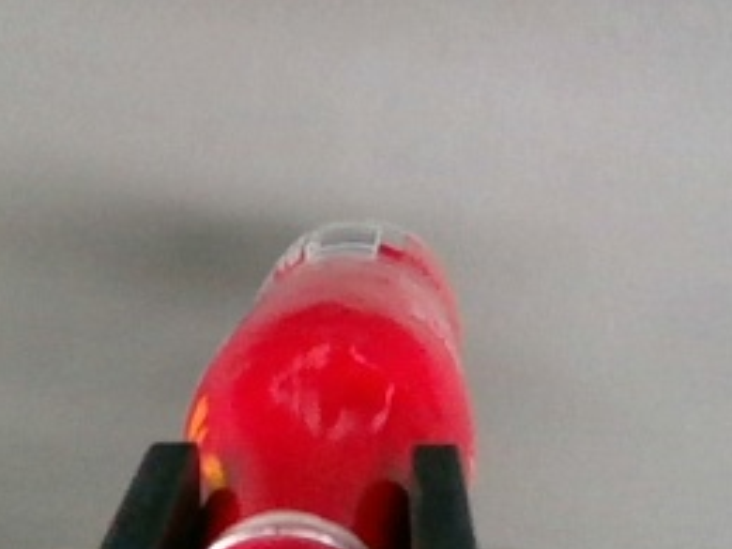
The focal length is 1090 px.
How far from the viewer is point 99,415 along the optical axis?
521 mm

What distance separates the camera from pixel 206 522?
0.148 meters

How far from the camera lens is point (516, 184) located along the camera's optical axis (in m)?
0.493

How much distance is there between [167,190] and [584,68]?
0.644ft

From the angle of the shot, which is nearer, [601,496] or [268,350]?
[268,350]

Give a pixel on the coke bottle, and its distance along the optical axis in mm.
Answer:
(313, 527), 133 mm

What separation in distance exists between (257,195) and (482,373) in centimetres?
13.3

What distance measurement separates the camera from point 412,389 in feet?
0.569

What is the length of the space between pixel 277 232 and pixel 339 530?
1.216 feet

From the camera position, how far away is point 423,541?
126mm

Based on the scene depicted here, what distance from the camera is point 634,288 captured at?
0.504m

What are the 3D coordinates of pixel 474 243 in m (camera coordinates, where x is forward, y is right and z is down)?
(0.500, 0.049, -0.015)

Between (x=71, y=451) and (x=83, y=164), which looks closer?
(x=83, y=164)

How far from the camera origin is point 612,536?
534mm

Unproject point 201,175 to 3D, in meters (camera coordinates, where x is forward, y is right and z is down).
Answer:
(0.493, -0.075, -0.045)

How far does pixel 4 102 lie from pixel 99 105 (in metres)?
0.044

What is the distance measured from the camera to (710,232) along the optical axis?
1.633 feet
